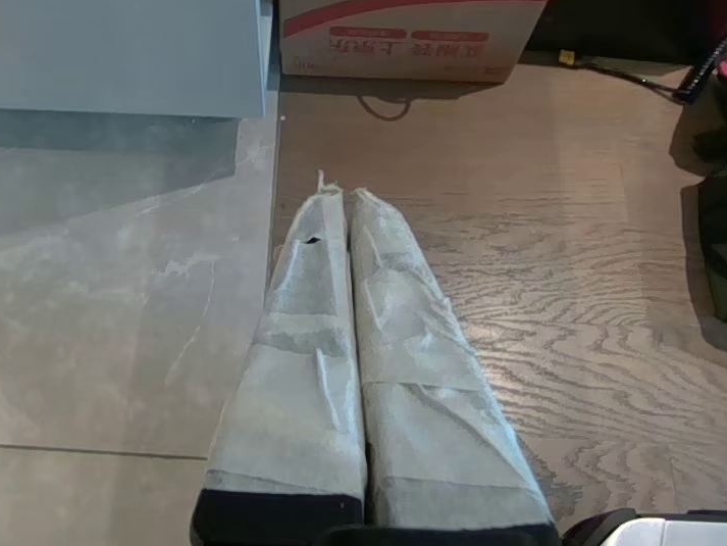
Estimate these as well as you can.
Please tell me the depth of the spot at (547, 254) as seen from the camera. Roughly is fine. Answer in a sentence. Measured from the camera, the spot at (547, 254) is 82 cm away.
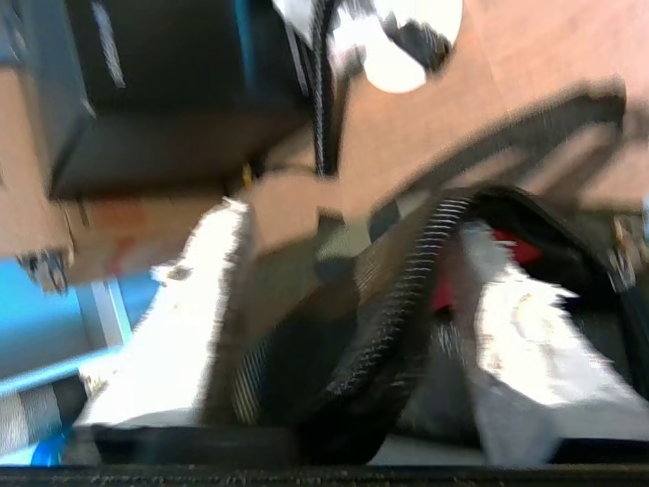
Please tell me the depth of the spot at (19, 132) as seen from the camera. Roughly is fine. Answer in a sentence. Measured from the camera, the spot at (19, 132) is 52 cm away.
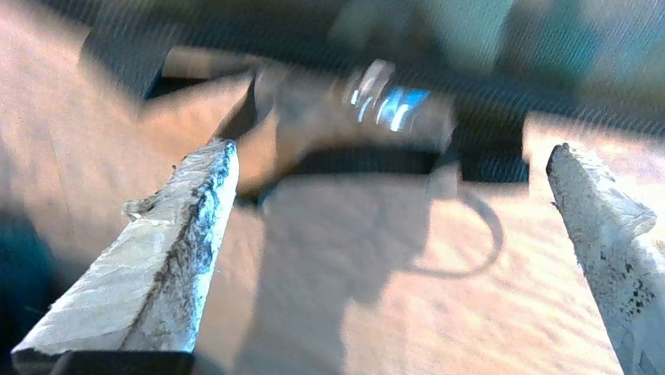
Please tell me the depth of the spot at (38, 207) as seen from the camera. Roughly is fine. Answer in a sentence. Measured from the camera, the spot at (38, 207) is 39 cm away.
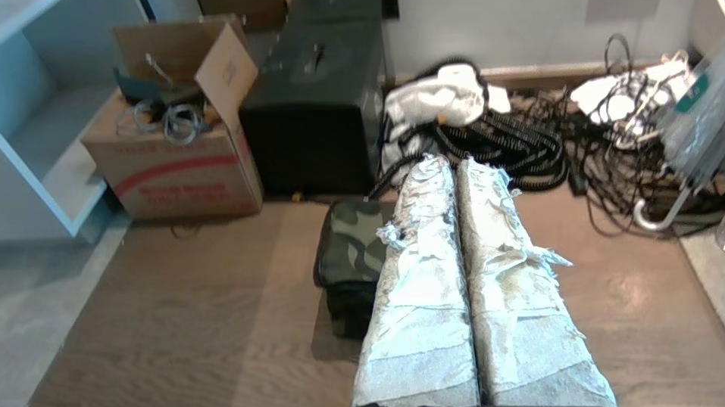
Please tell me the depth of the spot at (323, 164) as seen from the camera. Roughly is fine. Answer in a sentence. Measured from the camera, the spot at (323, 164) is 109 cm away.
